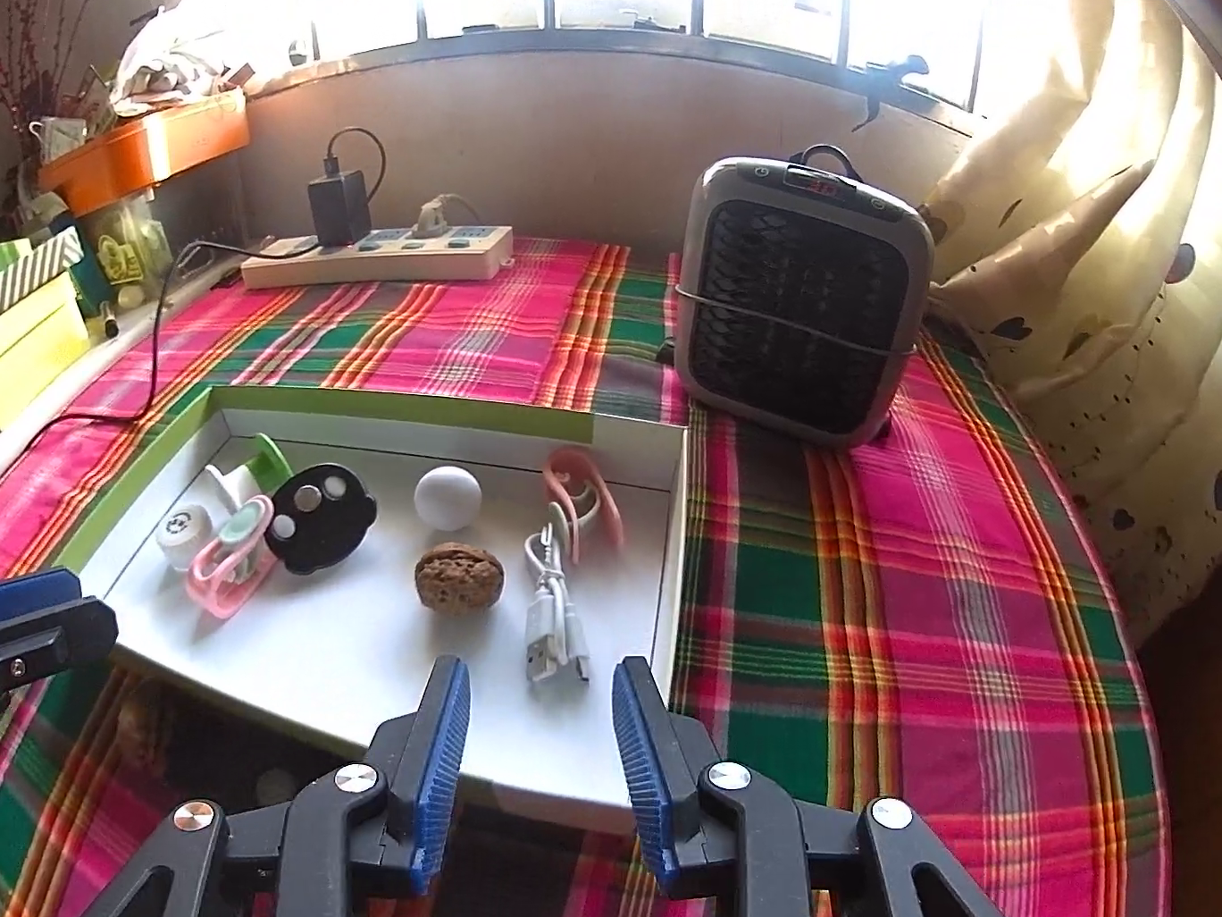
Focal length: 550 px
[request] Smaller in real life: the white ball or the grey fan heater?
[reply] white ball
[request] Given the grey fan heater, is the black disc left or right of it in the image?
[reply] left
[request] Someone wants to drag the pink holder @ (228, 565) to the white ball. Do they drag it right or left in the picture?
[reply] right
